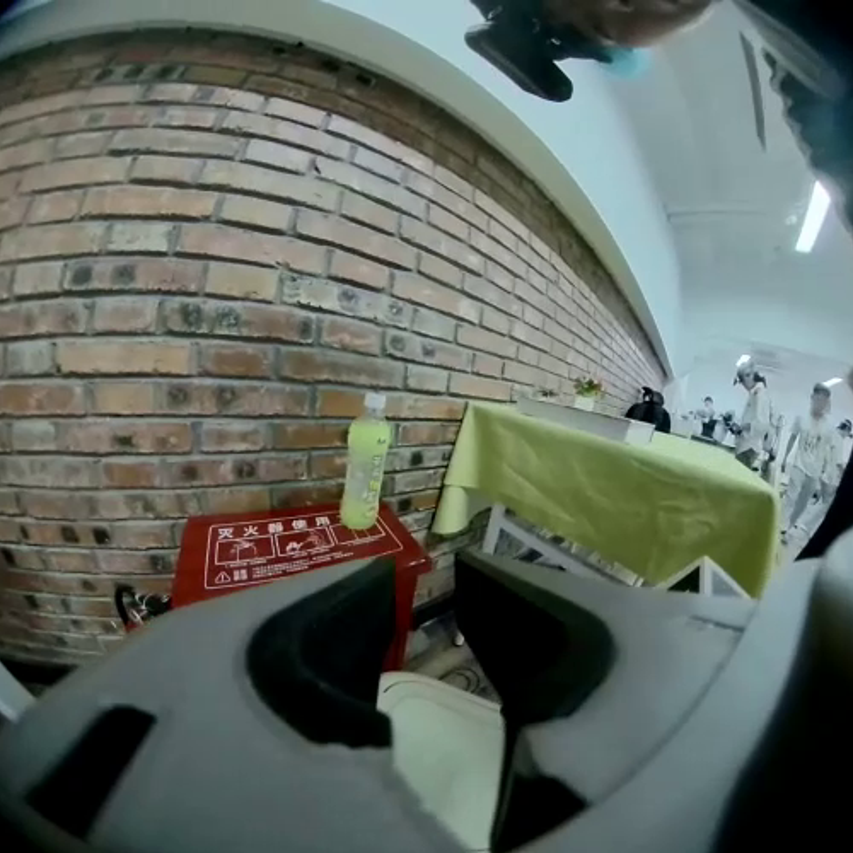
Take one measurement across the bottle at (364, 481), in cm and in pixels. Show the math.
Physical size ≈ 22.1 cm
Edge pixels: (359, 530), (374, 392)
Size in the image = √((374 − 359)² + (530 − 392)²) = 139 px
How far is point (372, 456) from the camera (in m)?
0.375
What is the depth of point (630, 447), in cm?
32.2
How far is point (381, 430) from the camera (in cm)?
37.5
